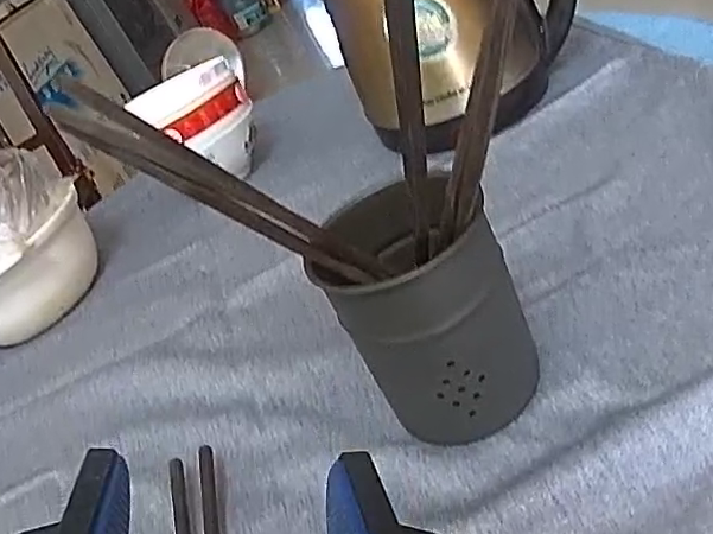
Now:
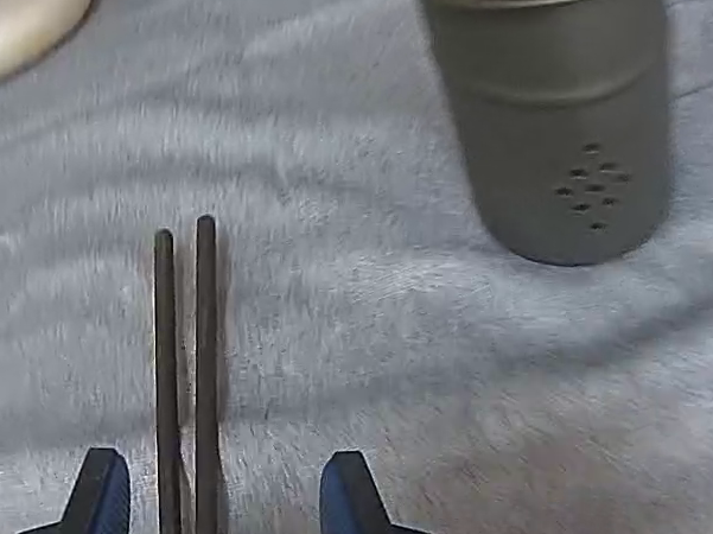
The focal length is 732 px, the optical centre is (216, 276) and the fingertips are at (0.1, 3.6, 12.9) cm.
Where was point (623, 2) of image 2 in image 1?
[458, 260]
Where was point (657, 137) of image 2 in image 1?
[519, 336]
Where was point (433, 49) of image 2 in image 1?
[339, 318]
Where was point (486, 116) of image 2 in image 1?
[381, 356]
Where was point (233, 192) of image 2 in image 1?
[224, 425]
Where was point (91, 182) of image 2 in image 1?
[117, 426]
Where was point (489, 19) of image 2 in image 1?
[361, 298]
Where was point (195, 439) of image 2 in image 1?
out of view
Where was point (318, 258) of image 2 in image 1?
[288, 467]
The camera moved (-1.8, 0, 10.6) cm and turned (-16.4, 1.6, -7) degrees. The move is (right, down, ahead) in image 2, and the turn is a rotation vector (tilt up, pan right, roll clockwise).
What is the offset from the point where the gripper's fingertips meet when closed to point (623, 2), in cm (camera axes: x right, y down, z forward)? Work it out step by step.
Match in image 1: (458, 260)
Lens distortion: too large to triangulate
Estimated depth ≈ 15.1 cm
Right of the camera ≈ 10.1 cm
Down from the camera ≈ -6.7 cm
From the fingertips = (right, down, depth) - fingertips = (10.1, -6.7, 15.1) - (0.1, 3.6, 12.9) = (10.0, -10.3, 2.2) cm
Between the fingers? no
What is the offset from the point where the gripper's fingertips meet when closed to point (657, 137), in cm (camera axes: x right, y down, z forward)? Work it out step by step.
Match in image 1: (519, 336)
Lens distortion: too large to triangulate
Estimated depth ≈ 18.6 cm
Right of the camera ≈ 13.1 cm
Down from the camera ≈ -4.1 cm
From the fingertips = (right, down, depth) - fingertips = (13.1, -4.1, 18.6) - (0.1, 3.6, 12.9) = (13.0, -7.7, 5.7) cm
Between the fingers? no
